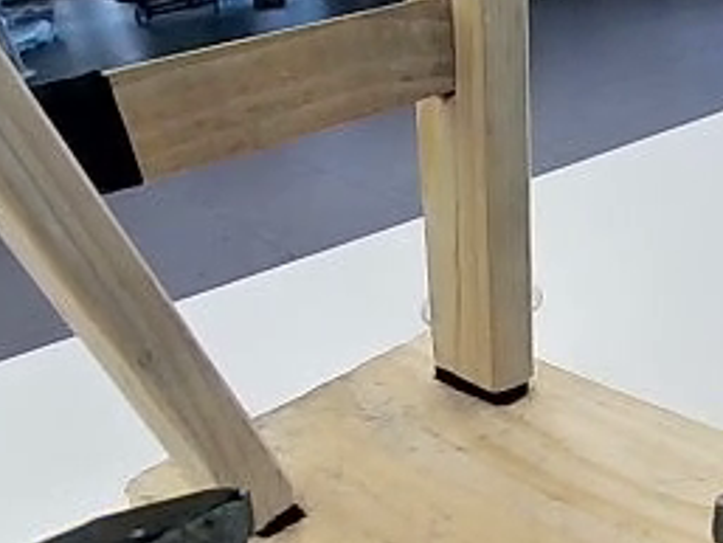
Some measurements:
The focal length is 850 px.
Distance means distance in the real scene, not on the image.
point (15, 468)–point (212, 85) distance - 19.8 cm
point (212, 85) camera depth - 23.2 cm
farther from viewpoint point (15, 468) vs point (400, 12) - point (15, 468)
point (642, 488) z distance from camera - 21.8 cm
point (471, 474) z-depth - 24.2 cm
